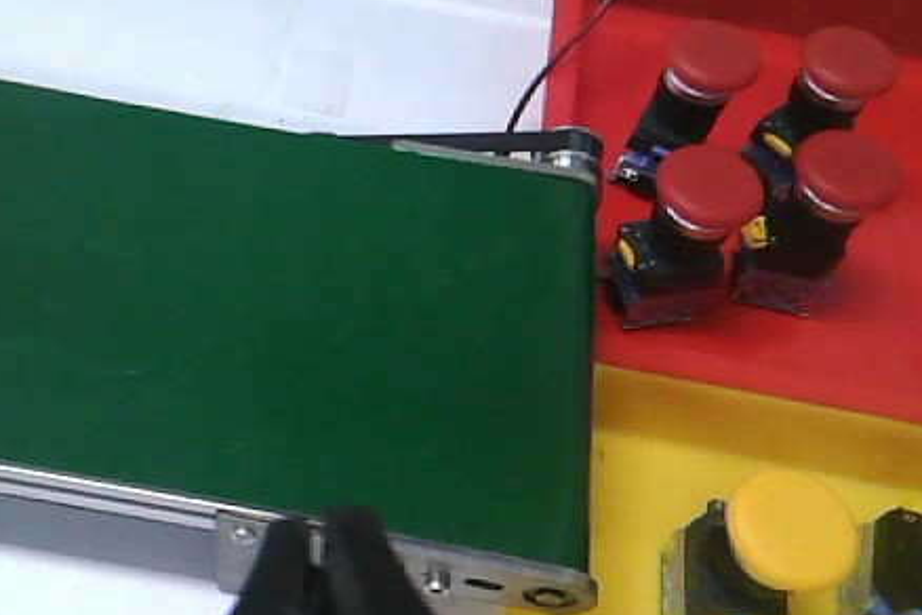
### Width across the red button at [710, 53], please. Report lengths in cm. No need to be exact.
3 centimetres.

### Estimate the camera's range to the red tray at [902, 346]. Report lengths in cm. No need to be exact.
43 centimetres.

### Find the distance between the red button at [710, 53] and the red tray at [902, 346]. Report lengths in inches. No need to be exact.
6 inches.

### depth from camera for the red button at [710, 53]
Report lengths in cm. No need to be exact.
41 centimetres.

